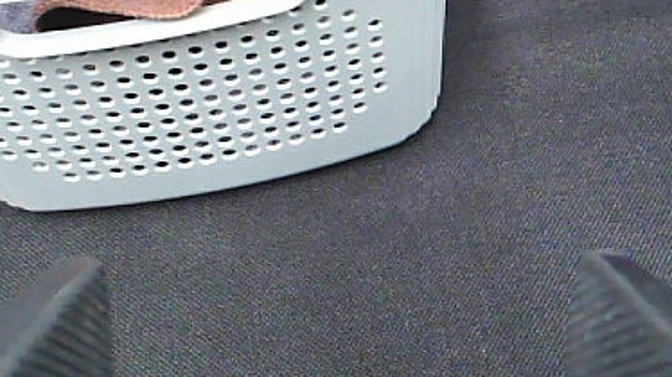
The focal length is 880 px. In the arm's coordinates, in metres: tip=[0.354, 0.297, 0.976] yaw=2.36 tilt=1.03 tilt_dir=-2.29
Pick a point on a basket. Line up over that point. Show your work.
Basket: pixel (212, 117)
Spot straight below the gripper: below the picture
Error right in the picture ≈ -0.068 m
Error up in the picture ≈ 0.176 m
Picture right, in the arm's axes = (cos(yaw), sin(yaw)) = (cos(2.36), sin(2.36)) = (-0.710, 0.704)
Picture up, in the arm's axes = (-sin(yaw), cos(yaw)) = (-0.704, -0.710)
Move = error right × picture right + error up × picture up = -0.068 × (-0.710, 0.704) + 0.176 × (-0.704, -0.710) = (-0.076, -0.173) m
Goal = tip + move = (0.354, 0.297) + (-0.076, -0.173) = (0.278, 0.124) m
Distance to move = √((-0.076)² + (-0.173)²) = 0.189 m
Lined up already (within 0.02 m)? 0.189 ≥ 0.02, so no
